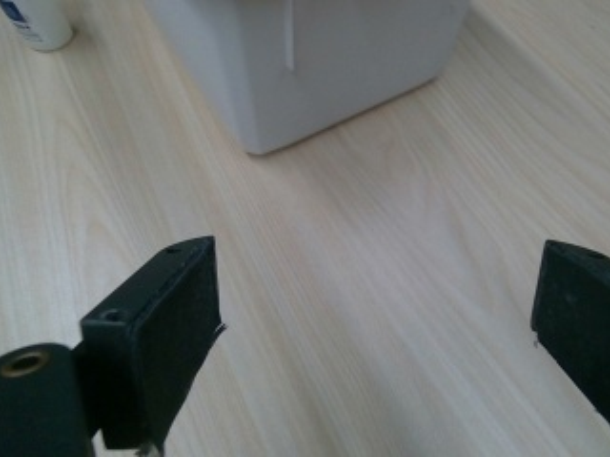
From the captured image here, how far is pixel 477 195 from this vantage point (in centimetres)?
24.8

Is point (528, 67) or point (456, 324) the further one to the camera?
point (528, 67)

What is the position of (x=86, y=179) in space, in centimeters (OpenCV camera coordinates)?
(-12.8, -2.9, 25.3)

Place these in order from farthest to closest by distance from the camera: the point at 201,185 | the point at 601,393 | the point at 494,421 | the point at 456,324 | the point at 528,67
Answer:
1. the point at 528,67
2. the point at 201,185
3. the point at 456,324
4. the point at 494,421
5. the point at 601,393

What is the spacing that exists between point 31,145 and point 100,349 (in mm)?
251

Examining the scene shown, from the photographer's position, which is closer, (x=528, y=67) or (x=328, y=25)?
(x=328, y=25)

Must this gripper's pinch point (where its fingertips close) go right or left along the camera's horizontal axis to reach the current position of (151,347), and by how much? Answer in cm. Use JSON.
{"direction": "left", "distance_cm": 4.2}

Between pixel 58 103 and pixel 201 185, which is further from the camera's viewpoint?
pixel 58 103

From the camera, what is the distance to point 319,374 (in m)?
0.201

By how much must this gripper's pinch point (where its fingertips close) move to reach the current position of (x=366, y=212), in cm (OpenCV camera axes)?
(2.0, -1.6, 13.1)

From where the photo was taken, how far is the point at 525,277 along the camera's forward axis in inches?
8.78

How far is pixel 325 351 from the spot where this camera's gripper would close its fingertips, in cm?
10.9

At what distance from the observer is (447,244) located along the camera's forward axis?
0.232 m

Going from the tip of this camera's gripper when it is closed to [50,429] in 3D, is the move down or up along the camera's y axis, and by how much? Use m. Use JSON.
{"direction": "down", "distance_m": 0.017}

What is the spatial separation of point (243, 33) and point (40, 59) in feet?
0.658

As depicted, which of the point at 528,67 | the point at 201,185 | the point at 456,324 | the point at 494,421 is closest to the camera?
the point at 494,421

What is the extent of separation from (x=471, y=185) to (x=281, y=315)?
14.1 centimetres

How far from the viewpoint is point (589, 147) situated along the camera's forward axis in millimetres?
266

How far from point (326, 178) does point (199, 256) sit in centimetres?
17.2

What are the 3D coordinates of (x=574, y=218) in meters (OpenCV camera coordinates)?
(0.165, -0.006, 0.241)

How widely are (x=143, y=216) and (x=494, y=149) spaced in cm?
22.2

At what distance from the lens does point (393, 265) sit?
22.7cm

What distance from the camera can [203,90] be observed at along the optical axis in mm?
272

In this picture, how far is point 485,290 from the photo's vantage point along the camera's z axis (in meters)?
0.220

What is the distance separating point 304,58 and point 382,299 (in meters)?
0.130

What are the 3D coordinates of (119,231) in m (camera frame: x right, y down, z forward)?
(-0.103, 0.002, 0.238)

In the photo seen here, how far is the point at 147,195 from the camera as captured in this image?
0.816 ft
